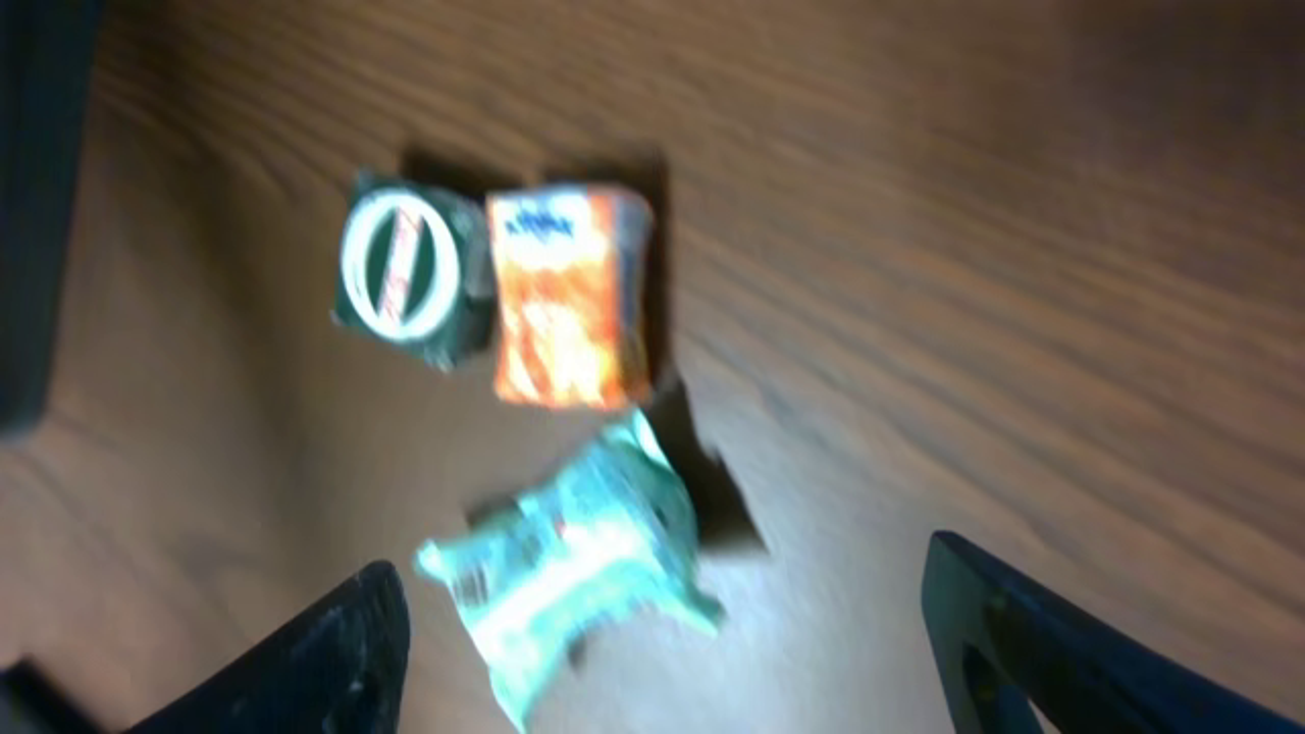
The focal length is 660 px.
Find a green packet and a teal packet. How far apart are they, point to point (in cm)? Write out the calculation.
Green packet: at (414, 284), depth ≈ 25.6 cm
Teal packet: at (582, 557), depth ≈ 22.6 cm
Gap across the image ≈ 11.8 cm
Depth gap = 25.6 - 22.6 = 3.0 cm
Total distance = sqrt(gap across the image^2 + depth gap^2) = sqrt(11.8^2 + 3.0^2) = 12.2 cm
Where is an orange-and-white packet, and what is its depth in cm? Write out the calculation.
Location: (567, 231)
Edges: (569, 184), (569, 406)
Span in the image = 406 - 184 = 222 px
Actual span ≈ 7.6 cm
Distance = focal length * actual span / span in the image = 660 * 7.6 / 222 = 22.6 cm
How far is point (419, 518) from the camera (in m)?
0.303
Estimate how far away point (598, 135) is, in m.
0.246
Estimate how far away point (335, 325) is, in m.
0.308
